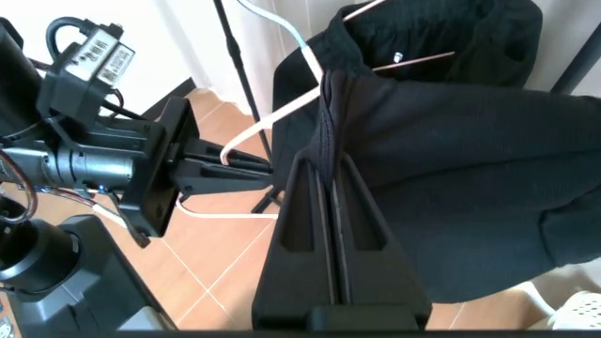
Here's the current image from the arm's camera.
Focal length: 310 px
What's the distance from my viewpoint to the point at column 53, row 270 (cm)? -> approx. 39.0 cm
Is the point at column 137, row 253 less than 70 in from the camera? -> yes
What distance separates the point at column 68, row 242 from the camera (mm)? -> approx. 418 mm
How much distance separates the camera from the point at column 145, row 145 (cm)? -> approx. 24.7 cm
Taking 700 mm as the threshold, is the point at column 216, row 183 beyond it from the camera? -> no
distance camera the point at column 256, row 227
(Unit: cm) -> approx. 136.9 cm
